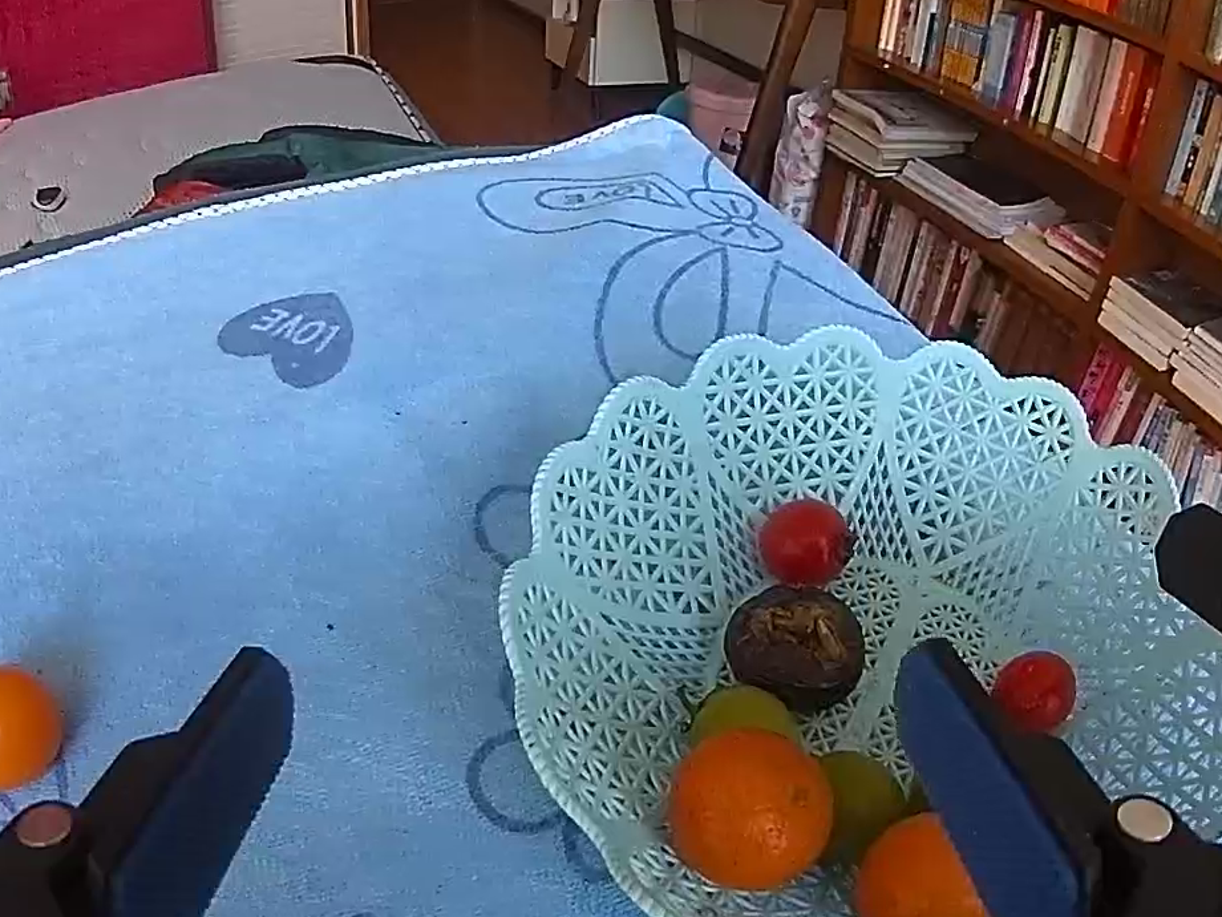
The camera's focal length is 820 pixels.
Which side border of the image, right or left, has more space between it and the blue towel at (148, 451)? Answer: Right
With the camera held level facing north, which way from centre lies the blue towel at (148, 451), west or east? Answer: West
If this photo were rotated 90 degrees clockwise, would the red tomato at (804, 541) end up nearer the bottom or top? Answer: Bottom
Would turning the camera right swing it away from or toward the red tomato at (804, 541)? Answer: Toward
